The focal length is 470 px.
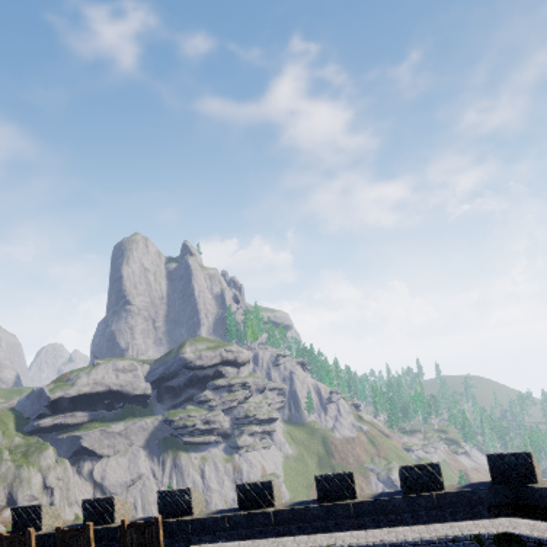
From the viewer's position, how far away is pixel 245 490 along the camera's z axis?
15.9 m

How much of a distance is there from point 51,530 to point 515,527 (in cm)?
1581

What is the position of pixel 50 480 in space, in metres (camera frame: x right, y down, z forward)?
(-37.66, 35.46, 76.92)

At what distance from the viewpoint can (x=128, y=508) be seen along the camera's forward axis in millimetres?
17480

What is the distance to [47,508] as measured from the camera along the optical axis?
57.2 feet

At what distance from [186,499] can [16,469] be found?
76.7 m

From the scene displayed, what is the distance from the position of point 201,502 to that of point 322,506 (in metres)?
4.72

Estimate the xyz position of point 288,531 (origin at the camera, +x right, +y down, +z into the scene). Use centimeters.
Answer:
(52, 874, 1511)

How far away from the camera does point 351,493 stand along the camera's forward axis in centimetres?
1525

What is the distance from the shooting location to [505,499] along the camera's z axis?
14218 mm

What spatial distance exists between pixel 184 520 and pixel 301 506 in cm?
418

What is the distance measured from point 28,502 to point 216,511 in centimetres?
7357

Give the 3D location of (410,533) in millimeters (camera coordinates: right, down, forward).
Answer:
(3422, 6511, 11172)

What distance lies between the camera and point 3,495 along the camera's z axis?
73411mm

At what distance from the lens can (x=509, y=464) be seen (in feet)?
47.6

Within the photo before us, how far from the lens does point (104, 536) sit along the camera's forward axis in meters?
16.2

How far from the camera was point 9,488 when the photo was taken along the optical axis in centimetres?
7439
